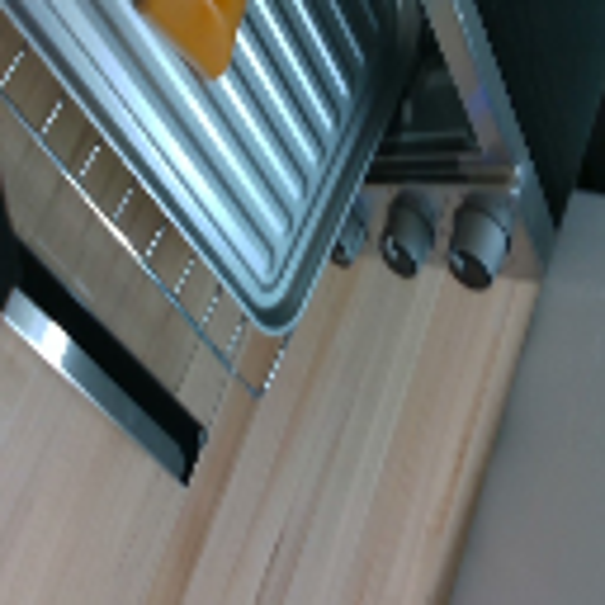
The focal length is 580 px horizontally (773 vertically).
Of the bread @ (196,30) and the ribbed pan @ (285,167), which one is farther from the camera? The ribbed pan
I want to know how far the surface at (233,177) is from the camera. About 36.0cm
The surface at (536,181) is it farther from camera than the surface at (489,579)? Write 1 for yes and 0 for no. 0
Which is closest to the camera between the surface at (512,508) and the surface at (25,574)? The surface at (25,574)
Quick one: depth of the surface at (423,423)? About 62.3cm
